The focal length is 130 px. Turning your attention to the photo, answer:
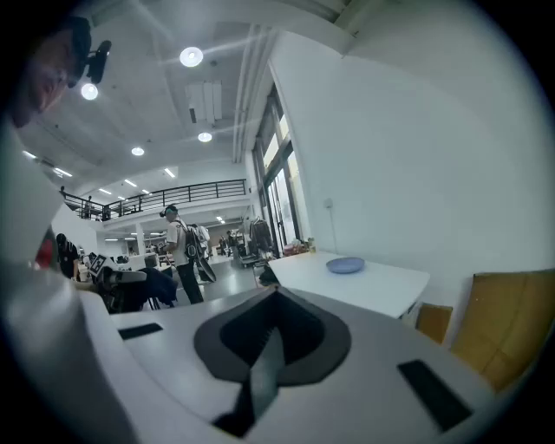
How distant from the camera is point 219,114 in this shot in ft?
11.395

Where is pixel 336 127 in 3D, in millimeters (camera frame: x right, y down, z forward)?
(490, -831, 925)

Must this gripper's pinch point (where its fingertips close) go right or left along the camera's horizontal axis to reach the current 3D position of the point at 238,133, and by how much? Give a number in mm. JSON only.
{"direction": "left", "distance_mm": 1548}

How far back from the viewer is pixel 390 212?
26.93 inches

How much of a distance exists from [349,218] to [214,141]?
6.129 metres

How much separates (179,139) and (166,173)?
1.799m

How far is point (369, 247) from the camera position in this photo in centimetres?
86.9

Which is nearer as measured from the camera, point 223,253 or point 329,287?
point 329,287

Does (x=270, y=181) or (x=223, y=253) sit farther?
(x=223, y=253)

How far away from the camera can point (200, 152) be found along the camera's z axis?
4.827 metres

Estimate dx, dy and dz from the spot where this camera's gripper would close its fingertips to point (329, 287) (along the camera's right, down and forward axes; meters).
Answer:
(0.253, 0.272, 0.487)

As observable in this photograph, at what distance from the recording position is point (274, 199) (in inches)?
142.52

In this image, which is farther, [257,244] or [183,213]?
[183,213]

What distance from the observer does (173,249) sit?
1403 mm

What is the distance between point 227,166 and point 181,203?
8.738 ft

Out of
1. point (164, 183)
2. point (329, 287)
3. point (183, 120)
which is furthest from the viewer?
point (164, 183)

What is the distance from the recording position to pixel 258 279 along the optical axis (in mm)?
1554

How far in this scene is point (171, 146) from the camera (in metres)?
3.971

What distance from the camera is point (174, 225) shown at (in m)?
1.449

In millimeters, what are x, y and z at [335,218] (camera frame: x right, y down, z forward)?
(528, -38, 1196)

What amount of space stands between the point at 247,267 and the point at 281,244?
1530 mm

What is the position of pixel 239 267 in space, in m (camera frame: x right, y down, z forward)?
(-1.384, 1.531, 4.227)

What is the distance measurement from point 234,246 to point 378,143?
537.8cm

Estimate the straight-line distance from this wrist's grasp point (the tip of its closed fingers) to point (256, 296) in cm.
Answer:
2.0

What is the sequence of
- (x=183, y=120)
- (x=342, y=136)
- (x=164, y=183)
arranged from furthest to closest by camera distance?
1. (x=164, y=183)
2. (x=183, y=120)
3. (x=342, y=136)

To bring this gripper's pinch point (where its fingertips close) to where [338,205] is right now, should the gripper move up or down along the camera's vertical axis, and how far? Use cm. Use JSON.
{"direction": "up", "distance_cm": 20.8}

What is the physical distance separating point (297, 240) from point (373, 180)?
101.9 centimetres
